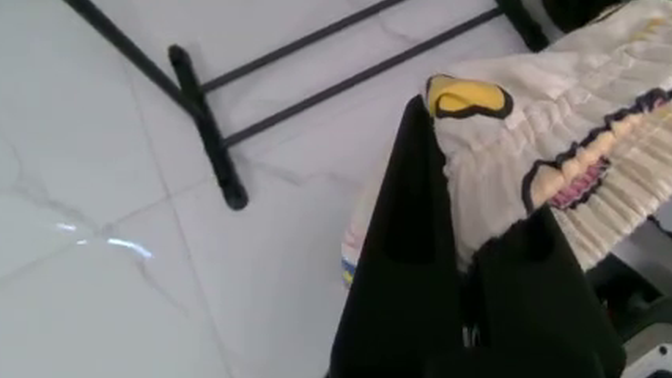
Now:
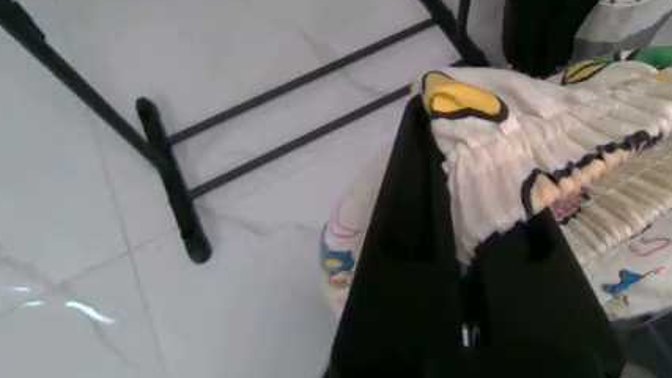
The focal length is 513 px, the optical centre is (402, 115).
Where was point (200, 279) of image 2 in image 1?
[237, 226]
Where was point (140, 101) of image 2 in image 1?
[173, 49]
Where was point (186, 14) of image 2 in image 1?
out of view
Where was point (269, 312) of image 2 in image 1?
[305, 258]
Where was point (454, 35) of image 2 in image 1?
out of view
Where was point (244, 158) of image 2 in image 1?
[277, 107]
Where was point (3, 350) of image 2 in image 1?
[57, 287]
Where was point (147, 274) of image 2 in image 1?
[186, 220]
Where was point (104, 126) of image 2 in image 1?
[138, 74]
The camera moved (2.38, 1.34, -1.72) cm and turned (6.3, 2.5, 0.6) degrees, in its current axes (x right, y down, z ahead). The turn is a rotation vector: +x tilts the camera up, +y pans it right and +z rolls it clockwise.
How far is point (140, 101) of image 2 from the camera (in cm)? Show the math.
In image 1: (173, 49)
Lens distortion: small
Corrected for the turn = (173, 49) rotated by (-6.3, -2.5, -0.6) degrees = (147, 108)
Parallax in x = 147 - 140 = 7 px, too small to triangulate
Estimated depth ≈ 112.1 cm
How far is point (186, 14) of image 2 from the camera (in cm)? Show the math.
In image 1: out of view, so can't triangulate
Estimated depth ≈ 129.0 cm
